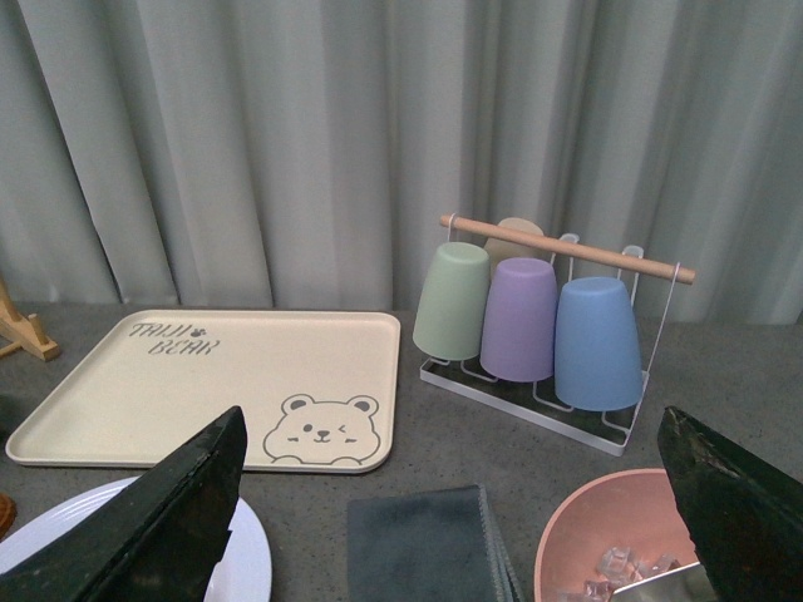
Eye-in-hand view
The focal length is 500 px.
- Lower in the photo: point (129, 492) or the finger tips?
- In the photo, point (129, 492) appears lower than the finger tips.
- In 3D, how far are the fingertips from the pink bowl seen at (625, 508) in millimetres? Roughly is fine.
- Distance from the claw tips to the pink bowl is estimated at 303 millimeters.
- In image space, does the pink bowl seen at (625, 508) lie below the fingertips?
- Yes.
